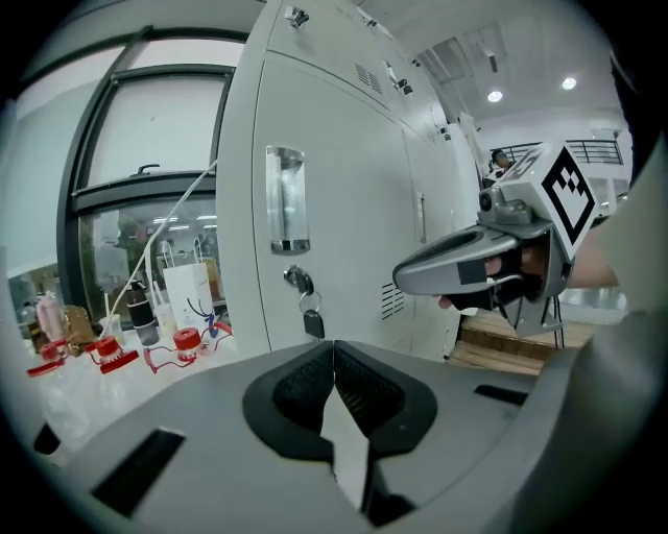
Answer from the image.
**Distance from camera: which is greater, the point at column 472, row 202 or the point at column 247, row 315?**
point at column 472, row 202

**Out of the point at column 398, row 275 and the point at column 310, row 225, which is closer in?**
point at column 398, row 275

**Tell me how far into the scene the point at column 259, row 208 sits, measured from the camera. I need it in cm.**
13.2

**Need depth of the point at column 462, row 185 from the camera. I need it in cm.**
61.2

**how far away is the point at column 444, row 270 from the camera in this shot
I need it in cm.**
11.7

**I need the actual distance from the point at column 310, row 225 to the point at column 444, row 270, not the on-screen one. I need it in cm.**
13.6

